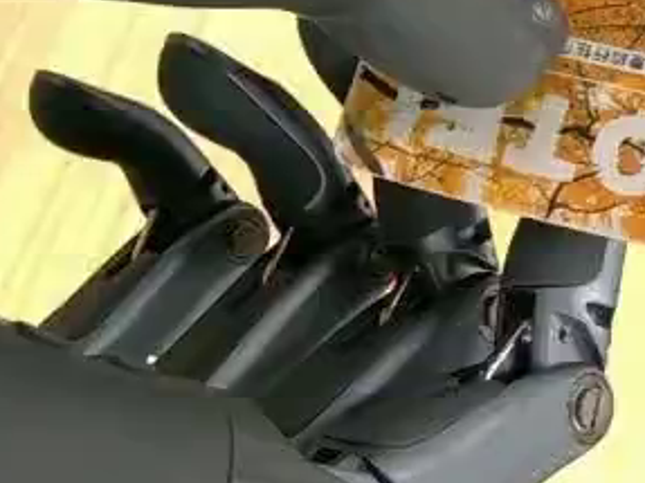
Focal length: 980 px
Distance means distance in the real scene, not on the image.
need distance the spot at pixel (86, 55) to the spot at pixel (28, 189)
No need to be exact. Answer in a sentence.
In the real scene, the spot at pixel (86, 55) and the spot at pixel (28, 189) are separated by 4 cm, point to point.

What's the camera depth reading for the spot at pixel (50, 201)? No need to be exact. Answer in a sentence.
By my estimate, the spot at pixel (50, 201) is 29 cm from the camera.

The spot at pixel (376, 122): more than 8.9 cm from the lens or not?
Yes.

checking depth order, the spot at pixel (596, 102) or the spot at pixel (48, 52) nearer the camera? Answer in a sentence.
The nearer to the camera, of the spot at pixel (596, 102) and the spot at pixel (48, 52), is the spot at pixel (596, 102).

Please report the distance between the lens and the spot at pixel (28, 189). No need to be exact. Answer in a sentence.
In this image, the depth of the spot at pixel (28, 189) is roughly 28 cm.

Kindly provide the distance between the spot at pixel (50, 201) and the spot at pixel (48, 52). No need to be exact. Answer in a sentence.
The distance from the spot at pixel (50, 201) to the spot at pixel (48, 52) is 4 cm.

distance the spot at pixel (596, 102) and the spot at pixel (376, 122)
No need to be exact. Answer in a sentence.
The real-world distance between the spot at pixel (596, 102) and the spot at pixel (376, 122) is approximately 3 cm.

please estimate depth for the spot at pixel (86, 55)
No need to be exact. Answer in a sentence.
The picture puts the spot at pixel (86, 55) at a depth of 29 cm.

